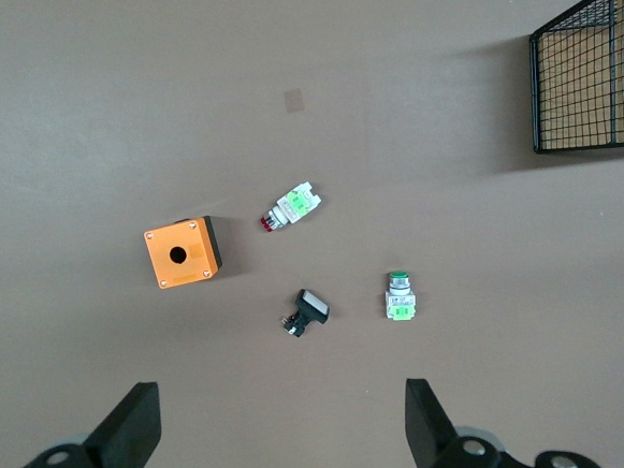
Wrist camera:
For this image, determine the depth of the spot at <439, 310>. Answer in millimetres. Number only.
598

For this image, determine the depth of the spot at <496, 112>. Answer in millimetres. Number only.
554

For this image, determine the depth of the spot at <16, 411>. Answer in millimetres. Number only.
628

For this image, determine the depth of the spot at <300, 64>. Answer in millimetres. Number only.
546

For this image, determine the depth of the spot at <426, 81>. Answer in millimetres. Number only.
548

